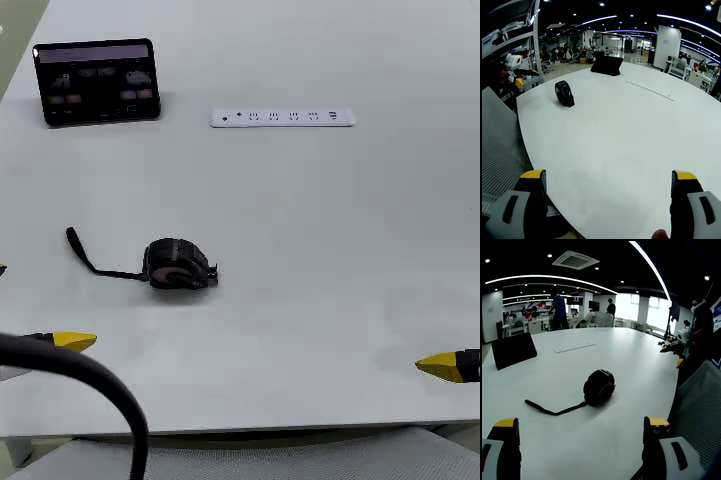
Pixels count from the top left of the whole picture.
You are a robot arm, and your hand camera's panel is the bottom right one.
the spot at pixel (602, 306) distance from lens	660.4 centimetres
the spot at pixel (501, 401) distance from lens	19.2 centimetres
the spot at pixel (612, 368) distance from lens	47.0 centimetres
